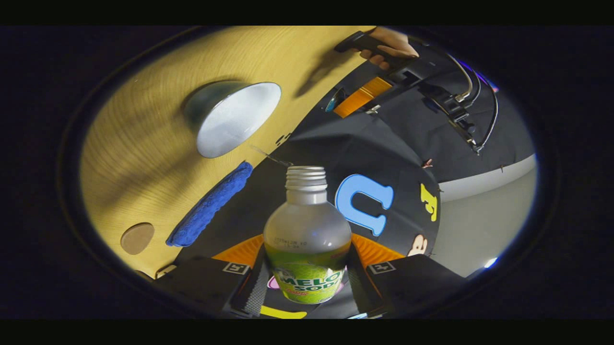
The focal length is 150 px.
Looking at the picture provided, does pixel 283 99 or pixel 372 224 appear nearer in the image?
pixel 283 99

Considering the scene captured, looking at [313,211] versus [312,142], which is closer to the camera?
[313,211]

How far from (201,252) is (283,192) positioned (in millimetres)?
401

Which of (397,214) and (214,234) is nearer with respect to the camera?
(214,234)

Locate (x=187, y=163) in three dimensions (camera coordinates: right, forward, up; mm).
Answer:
(-145, 125, 29)

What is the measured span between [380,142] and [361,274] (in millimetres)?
729

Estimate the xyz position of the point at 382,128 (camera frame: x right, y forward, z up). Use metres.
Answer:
(0.388, 0.624, 0.331)

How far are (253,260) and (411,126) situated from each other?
922 mm

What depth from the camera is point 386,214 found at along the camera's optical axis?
57.4 centimetres

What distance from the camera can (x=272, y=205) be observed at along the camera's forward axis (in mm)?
480

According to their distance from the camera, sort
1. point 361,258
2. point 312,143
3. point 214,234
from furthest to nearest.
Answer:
1. point 312,143
2. point 214,234
3. point 361,258

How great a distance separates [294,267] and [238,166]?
297 mm

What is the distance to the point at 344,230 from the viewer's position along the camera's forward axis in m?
0.10

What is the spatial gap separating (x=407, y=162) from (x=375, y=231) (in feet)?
1.46

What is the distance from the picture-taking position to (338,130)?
0.66 m

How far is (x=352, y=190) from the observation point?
586 millimetres

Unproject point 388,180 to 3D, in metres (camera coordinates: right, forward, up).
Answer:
(0.405, 0.644, 0.018)

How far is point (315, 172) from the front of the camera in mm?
101

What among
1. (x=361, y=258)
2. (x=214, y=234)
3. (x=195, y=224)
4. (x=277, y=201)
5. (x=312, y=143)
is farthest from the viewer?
(x=312, y=143)

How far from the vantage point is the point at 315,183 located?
0.10 m

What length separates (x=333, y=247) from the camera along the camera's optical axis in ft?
0.28

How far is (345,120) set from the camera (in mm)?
641

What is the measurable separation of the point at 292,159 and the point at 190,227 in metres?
0.49
